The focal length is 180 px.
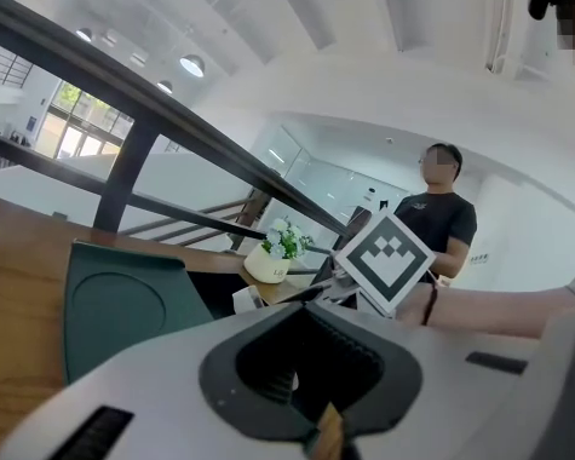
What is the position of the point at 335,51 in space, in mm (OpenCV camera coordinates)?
(750, -2855, 2099)

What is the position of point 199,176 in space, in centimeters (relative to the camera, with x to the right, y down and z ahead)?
(-92.9, -55.2, 176.6)

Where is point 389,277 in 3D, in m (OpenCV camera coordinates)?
(0.081, 0.039, 0.133)

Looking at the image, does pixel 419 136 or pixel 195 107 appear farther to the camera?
pixel 195 107

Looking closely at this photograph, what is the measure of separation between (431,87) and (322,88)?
1.392 meters

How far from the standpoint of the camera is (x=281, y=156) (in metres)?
3.701

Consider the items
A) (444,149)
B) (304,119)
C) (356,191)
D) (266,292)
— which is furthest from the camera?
(356,191)

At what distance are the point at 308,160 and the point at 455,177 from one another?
11.873 feet

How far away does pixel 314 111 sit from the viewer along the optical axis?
2.066m

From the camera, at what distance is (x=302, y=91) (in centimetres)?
227.0

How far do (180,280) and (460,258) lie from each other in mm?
896

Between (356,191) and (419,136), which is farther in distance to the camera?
(356,191)

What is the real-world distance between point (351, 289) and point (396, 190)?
11.392 feet

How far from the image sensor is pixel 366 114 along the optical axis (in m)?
1.657

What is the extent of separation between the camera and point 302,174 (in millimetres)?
4049

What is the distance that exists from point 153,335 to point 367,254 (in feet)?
0.614

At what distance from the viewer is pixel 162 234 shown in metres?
1.585

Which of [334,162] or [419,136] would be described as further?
[334,162]

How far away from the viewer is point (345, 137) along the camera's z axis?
3.154 meters

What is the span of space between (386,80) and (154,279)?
262.1cm

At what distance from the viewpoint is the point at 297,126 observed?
326.0 centimetres

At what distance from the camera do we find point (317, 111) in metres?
2.033

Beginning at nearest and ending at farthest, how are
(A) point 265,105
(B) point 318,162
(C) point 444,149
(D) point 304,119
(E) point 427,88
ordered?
(C) point 444,149 < (E) point 427,88 < (D) point 304,119 < (A) point 265,105 < (B) point 318,162
